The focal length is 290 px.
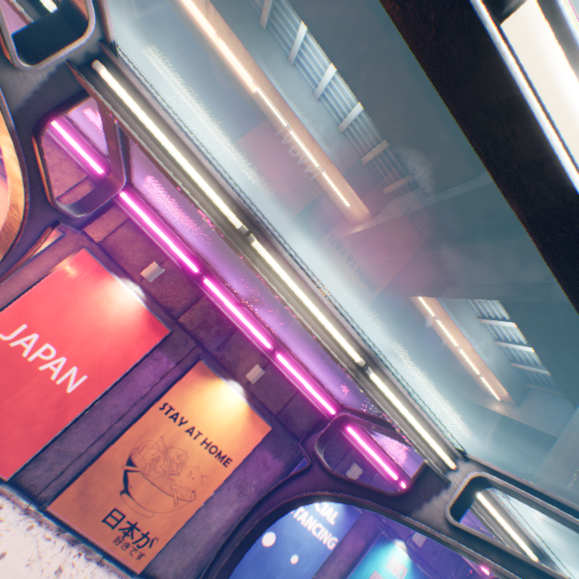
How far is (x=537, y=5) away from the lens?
0.85 m

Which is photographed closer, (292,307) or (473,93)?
(473,93)

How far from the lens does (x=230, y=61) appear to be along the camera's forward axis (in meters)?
13.4

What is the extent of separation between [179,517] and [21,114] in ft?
27.2

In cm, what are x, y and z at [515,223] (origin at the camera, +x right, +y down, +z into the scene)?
(621, -180, 796)

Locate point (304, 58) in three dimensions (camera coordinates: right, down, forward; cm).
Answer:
(63, -982, 1230)

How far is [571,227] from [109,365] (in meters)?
7.67

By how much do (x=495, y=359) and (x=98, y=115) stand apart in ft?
66.2

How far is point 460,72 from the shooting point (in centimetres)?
86

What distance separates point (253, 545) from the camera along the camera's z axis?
746 cm

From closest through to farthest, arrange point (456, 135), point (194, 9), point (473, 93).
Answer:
point (473, 93) < point (456, 135) < point (194, 9)

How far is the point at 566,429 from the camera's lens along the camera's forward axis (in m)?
11.2

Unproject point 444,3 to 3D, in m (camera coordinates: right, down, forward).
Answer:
(0.41, -0.76, 0.77)

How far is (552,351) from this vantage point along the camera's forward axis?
38.0 ft

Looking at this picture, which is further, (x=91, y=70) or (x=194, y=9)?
(x=194, y=9)

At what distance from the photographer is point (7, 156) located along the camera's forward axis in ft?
11.3

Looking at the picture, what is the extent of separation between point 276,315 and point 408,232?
6962 millimetres

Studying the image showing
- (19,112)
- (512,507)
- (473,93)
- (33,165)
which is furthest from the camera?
(512,507)

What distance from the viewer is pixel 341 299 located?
18672 mm

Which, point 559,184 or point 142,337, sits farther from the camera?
point 142,337

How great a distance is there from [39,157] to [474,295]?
13.0 metres

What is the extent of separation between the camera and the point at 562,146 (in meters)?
0.95

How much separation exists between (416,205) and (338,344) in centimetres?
889
